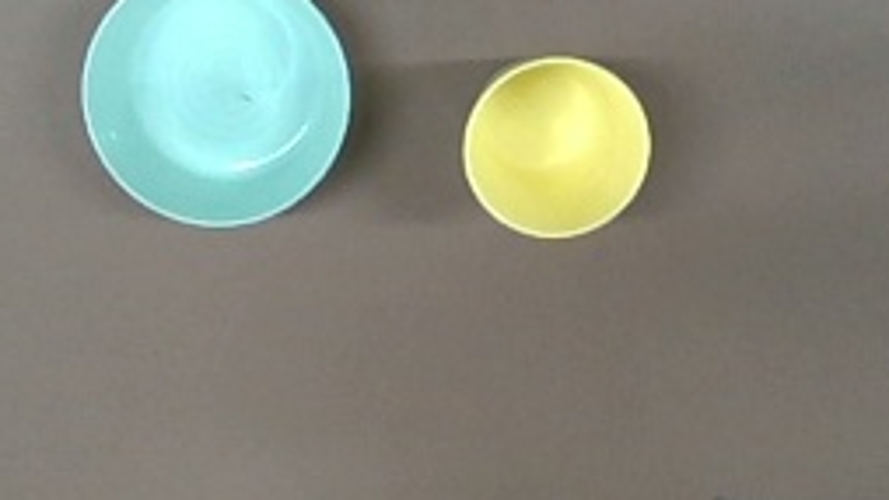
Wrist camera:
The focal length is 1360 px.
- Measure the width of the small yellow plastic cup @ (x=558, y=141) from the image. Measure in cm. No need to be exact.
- 8cm or so.
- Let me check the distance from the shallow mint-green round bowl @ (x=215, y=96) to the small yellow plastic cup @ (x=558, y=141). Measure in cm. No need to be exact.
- Straight line: 16cm.
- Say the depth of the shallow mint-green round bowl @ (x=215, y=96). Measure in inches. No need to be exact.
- Approximately 25in.
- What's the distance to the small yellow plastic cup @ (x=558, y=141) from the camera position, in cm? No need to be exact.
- I'd estimate 61cm.
